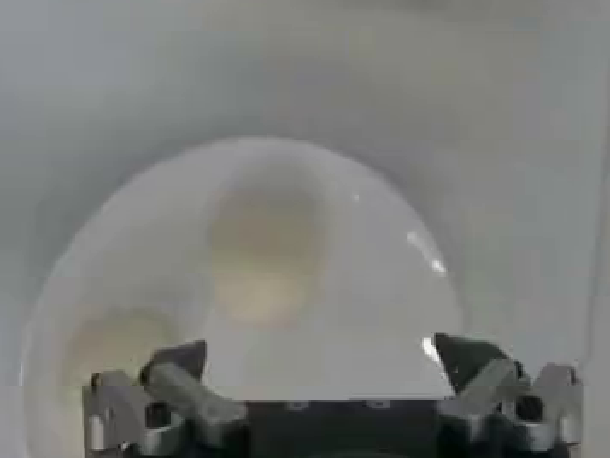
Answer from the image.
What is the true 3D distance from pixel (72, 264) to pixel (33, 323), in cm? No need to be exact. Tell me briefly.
Straight line: 4 cm.

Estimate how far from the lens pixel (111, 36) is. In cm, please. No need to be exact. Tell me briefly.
Depth: 36 cm.

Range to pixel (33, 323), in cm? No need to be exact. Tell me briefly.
It's 33 cm away.

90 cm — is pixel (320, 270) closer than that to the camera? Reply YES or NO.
YES

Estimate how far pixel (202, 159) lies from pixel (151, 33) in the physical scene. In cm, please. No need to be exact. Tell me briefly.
The distance is about 9 cm.

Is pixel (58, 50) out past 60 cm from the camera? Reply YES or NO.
NO

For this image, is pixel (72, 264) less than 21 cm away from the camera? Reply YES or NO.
NO

